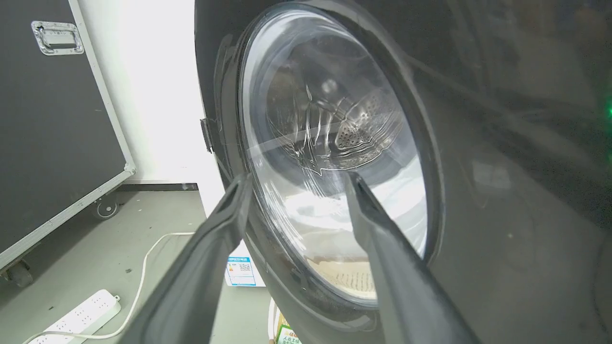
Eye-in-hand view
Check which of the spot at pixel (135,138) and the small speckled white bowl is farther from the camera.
There isn't a small speckled white bowl in this view.
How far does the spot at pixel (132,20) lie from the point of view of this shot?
840 mm from the camera.
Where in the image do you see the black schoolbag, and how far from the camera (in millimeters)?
No black schoolbag in view, so I can't say.
